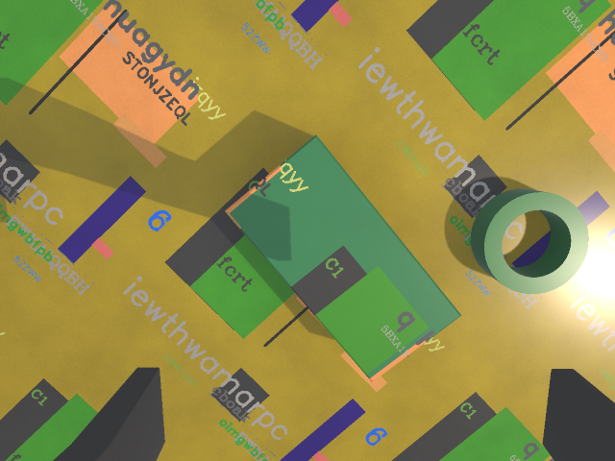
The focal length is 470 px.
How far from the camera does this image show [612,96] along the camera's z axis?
0.745 feet

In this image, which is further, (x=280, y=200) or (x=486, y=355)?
(x=486, y=355)

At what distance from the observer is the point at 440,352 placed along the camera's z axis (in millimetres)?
250

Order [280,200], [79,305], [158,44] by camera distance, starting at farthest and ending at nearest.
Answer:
1. [79,305]
2. [158,44]
3. [280,200]

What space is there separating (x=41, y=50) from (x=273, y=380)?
19.9 centimetres

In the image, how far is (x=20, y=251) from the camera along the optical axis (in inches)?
9.50

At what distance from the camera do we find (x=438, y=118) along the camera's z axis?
0.752ft

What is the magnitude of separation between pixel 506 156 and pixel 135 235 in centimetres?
18.8

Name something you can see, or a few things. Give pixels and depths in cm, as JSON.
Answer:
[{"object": "box", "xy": [343, 259], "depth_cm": 20.3}]

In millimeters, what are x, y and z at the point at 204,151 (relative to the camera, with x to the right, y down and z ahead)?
(-51, -39, 232)

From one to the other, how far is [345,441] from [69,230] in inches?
7.20

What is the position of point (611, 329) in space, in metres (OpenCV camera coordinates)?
(0.159, 0.052, 0.248)

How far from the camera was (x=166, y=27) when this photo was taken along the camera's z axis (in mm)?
222

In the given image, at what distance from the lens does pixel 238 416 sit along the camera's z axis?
0.26 meters

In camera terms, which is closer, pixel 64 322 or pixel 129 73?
pixel 129 73

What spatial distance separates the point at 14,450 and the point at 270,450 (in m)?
0.14

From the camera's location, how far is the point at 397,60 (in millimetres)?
225

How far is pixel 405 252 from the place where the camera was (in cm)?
20.2
